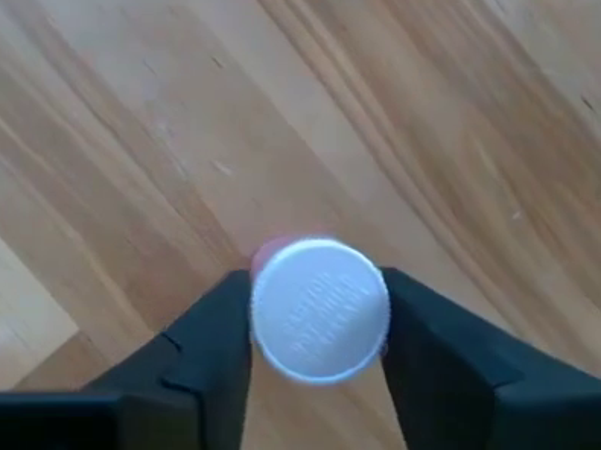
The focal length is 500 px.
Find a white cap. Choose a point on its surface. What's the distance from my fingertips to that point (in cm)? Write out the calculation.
Where the fingertips would meet: pixel (320, 289), depth ≈ 10.9 cm
White cap: pixel (318, 303), depth ≈ 9.2 cm
Ahead = object depth - fingertip depth = 9.2 - 10.9 = -1.7 cm
Right of the fingertips ≈ -0.2 cm
Down from the fingertips ≈ 0.0 cm
Straight-line distance = √(ahead² + right² + down²) = √((-1.7)² + (-0.2)² + 0.0²) = 1.7 cm
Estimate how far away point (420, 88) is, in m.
0.159
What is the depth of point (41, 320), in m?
0.146
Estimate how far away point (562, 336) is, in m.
0.163
